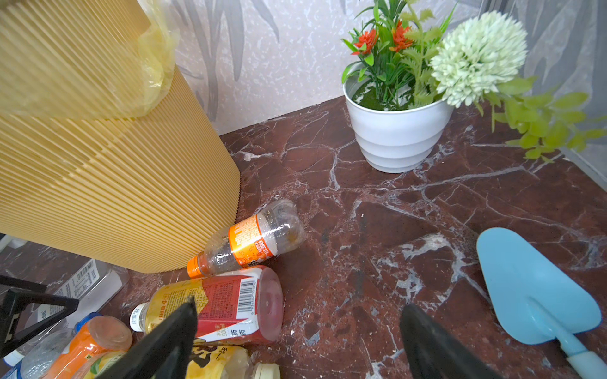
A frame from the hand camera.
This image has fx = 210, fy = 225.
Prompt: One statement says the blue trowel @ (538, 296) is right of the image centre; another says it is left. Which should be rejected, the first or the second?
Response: The second.

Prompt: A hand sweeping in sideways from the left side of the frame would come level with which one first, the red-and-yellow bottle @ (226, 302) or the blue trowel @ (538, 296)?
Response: The red-and-yellow bottle.

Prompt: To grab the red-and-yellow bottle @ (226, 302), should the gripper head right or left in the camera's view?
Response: Left.

